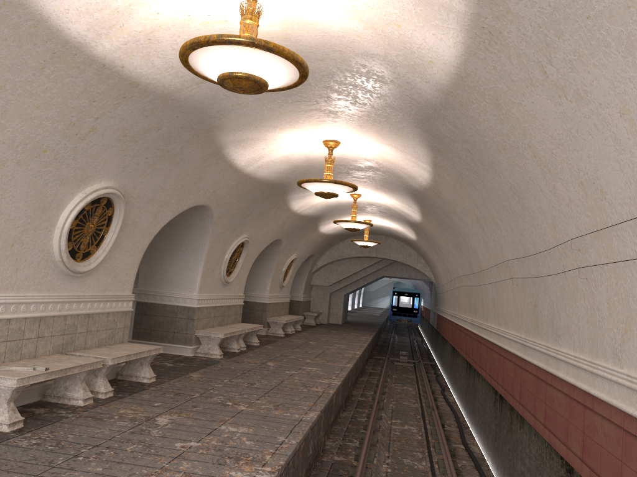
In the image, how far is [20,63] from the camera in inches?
179

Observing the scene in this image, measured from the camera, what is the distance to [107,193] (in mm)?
6757

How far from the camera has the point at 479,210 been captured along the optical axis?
7709 millimetres

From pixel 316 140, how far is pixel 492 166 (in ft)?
12.6

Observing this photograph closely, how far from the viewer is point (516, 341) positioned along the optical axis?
23.2 ft

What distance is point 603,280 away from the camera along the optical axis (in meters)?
4.01

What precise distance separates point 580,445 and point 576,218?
6.09 feet

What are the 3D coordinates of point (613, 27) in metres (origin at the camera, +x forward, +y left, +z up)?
(2.64, -1.41, 1.01)

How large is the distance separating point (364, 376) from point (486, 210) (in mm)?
10904

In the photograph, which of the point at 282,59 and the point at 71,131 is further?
the point at 71,131

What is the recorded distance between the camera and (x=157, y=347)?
8091 millimetres

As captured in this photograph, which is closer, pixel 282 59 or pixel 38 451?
pixel 282 59

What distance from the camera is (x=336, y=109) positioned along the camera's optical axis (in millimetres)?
7432

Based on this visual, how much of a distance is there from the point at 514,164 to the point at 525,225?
3.00 feet

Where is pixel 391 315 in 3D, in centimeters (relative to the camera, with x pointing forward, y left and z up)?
(3866, -512, -543)

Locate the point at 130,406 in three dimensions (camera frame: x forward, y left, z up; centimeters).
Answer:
(650, 222, -198)

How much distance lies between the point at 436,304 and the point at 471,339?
42.9 feet

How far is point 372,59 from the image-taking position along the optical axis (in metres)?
5.46

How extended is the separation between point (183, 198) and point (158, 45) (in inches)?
150

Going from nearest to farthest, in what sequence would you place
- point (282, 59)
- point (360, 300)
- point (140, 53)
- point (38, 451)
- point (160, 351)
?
point (282, 59) < point (38, 451) < point (140, 53) < point (160, 351) < point (360, 300)

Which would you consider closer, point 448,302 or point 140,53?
point 140,53

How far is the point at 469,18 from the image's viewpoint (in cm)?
377

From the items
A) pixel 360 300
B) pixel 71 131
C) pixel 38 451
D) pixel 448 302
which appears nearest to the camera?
pixel 38 451
